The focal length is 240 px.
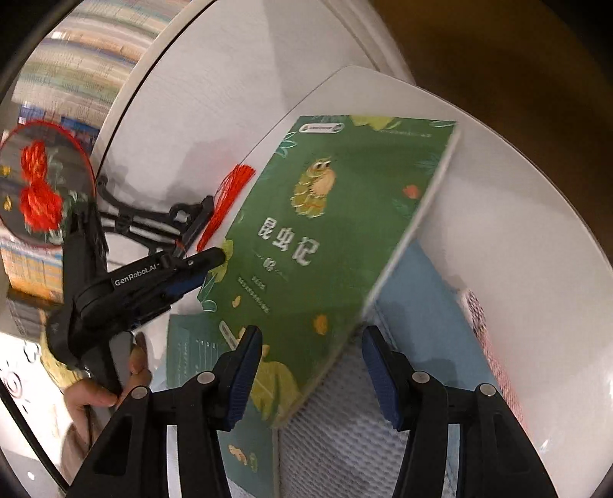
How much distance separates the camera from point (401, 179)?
0.12 meters

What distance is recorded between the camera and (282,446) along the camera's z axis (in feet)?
0.39

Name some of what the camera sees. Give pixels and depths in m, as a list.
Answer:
- green book (326,230): 0.140 m
- teal book (192,353): 0.209 m
- blue mat (414,307): 0.098 m
- white table (498,192): 0.087 m

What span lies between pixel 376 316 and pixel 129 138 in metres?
0.28

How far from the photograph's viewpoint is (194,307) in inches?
9.28

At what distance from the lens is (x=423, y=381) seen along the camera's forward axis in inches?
2.58

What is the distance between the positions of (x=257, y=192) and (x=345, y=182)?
0.09m

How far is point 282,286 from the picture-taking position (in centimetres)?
15.1

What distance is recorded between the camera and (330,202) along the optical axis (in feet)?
0.47

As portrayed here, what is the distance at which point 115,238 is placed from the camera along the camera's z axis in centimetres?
25.7

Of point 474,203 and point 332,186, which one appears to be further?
point 332,186

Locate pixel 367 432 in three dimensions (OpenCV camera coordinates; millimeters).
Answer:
(29, 79, 93)

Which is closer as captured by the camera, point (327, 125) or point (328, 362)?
point (328, 362)

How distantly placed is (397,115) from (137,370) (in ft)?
0.80

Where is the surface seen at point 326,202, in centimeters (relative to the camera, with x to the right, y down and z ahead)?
(1.2, -4.2, 14.5)

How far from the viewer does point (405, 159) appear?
0.12 m

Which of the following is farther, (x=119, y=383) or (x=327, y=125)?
(x=327, y=125)

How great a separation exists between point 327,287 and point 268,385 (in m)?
0.07
